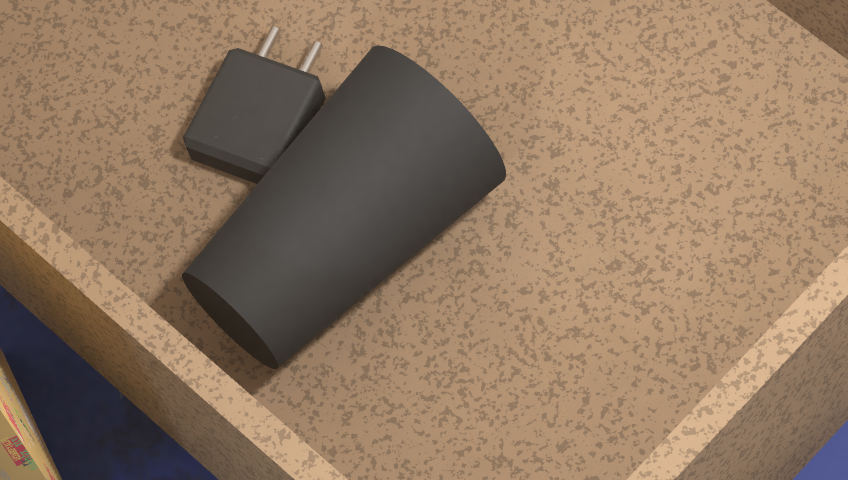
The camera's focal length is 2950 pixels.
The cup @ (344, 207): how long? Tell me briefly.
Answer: 125 millimeters end to end.
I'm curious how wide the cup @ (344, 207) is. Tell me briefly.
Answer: About 61 millimeters, judging by the image.
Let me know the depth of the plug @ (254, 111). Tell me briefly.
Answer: Around 1160 millimeters.
